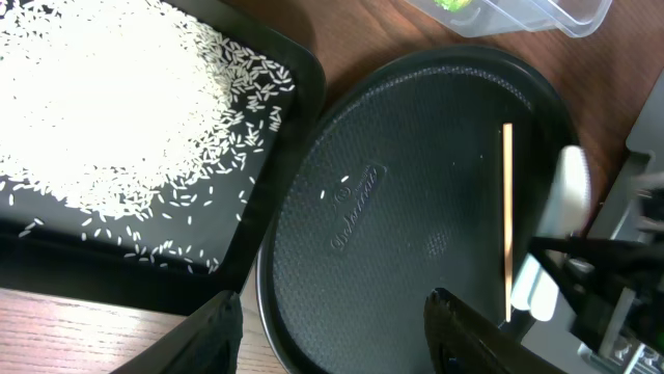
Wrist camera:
lateral move to align with the chopstick (centimeters; count right as positive) = 16.7
the chopstick forward separation from the gripper tips along the gripper's axis (centimeters) = 25.1
